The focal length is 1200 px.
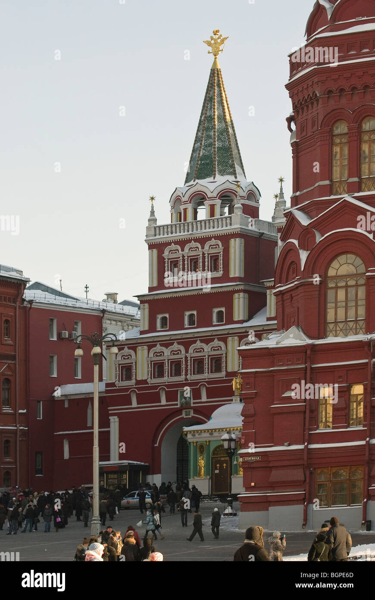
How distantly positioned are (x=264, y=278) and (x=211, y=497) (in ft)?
58.6

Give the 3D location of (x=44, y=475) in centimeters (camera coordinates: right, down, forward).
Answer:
(-945, 1156, 7931)

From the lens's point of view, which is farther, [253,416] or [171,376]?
[171,376]

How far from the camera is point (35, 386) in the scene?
79625 millimetres

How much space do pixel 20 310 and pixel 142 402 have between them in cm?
1046

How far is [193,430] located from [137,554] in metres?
42.0

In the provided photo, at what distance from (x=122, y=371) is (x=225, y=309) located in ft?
26.7

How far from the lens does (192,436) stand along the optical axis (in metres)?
67.2

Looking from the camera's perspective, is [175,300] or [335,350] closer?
[335,350]

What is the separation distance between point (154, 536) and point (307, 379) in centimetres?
893

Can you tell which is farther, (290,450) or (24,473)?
(24,473)

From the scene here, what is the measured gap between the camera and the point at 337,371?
47125 millimetres

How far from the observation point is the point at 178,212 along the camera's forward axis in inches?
3073

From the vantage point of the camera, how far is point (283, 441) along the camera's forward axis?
47656mm

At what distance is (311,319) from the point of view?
158 feet

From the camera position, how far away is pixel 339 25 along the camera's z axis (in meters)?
49.0

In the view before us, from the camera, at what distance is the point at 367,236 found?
47156 millimetres

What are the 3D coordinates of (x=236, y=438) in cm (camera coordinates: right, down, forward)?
(247, 690, 5988)

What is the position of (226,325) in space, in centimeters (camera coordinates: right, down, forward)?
(239, 157, 7350)

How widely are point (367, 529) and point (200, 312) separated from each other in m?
32.5

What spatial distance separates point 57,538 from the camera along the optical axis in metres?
46.8
